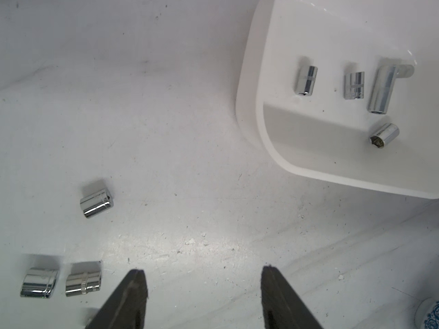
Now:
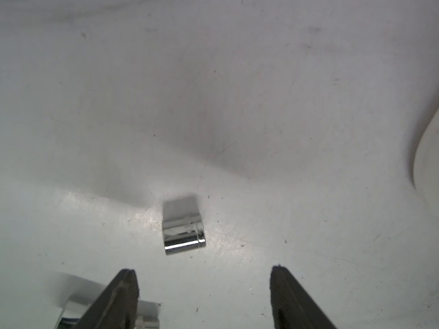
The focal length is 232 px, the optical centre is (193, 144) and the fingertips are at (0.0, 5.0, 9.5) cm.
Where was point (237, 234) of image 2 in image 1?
[139, 197]
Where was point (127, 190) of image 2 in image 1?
[53, 186]
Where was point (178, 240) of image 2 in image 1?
[92, 207]
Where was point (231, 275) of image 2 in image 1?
[145, 227]
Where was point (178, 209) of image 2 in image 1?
[91, 190]
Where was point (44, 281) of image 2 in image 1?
[10, 262]
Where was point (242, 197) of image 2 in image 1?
[134, 171]
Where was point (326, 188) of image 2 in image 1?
[189, 152]
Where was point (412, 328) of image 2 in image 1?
[298, 237]
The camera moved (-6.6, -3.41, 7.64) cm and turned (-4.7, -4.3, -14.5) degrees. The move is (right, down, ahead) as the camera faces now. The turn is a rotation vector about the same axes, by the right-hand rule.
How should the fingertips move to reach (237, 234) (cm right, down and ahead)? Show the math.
Same point in image 1: (139, 197)
Lens distortion: small
Without the rotation = (139, 197) rotated by (4.7, 4.3, 14.5) degrees = (149, 164)
Shift in x = 149 - 237 = -88 px
Pixels from centre = 149 - 193 = -44 px
Depth = (focal length · move right - pixels from centre · move ahead) / shift = (232 · (-6.6) - (-44) · 7.64) / (-88) = (-1531.2 - (-336.16)) / (-88) = -1195.04 / (-88) = 13.6 cm
Right of the camera ≈ 2.6 cm
Down from the camera ≈ 4.9 cm
Offset = (right, down, depth) - fingertips = (2.6, 4.9, 13.6) - (0.0, 5.0, 9.5) = (2.6, -0.1, 4.1) cm
Between the fingers? no
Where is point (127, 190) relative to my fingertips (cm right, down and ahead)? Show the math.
Same point in image 1: (53, 186)
Lens distortion: small
Without the rotation = (53, 186) rotated by (4.7, 4.3, 14.5) degrees = (73, 133)
Shift in y = 133 - 190 = -57 px
Pixels from centre = 133 - 144 = -11 px
Depth = (focal length · move down - pixels from centre · move ahead) / shift = (232 · (-3.41) - (-11) · 7.64) / (-57) = (-791.12 - (-84.04)) / (-57) = -707.08 / (-57) = 12.4 cm
Right of the camera ≈ -3.5 cm
Down from the camera ≈ 2.3 cm
Offset = (right, down, depth) - fingertips = (-3.5, 2.3, 12.4) - (0.0, 5.0, 9.5) = (-3.5, -2.7, 2.9) cm
Between the fingers? no
